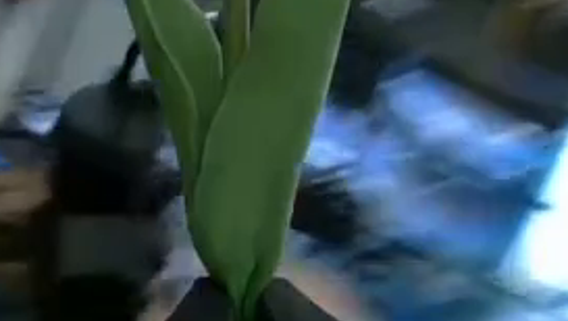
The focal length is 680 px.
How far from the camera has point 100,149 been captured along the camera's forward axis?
1.194 feet

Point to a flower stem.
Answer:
(240, 13)

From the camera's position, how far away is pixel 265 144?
4.16 inches

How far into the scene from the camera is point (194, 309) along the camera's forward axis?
3.52 inches

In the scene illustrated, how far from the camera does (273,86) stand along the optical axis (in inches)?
4.23

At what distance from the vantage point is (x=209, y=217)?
0.103 meters

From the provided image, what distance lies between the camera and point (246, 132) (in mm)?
106
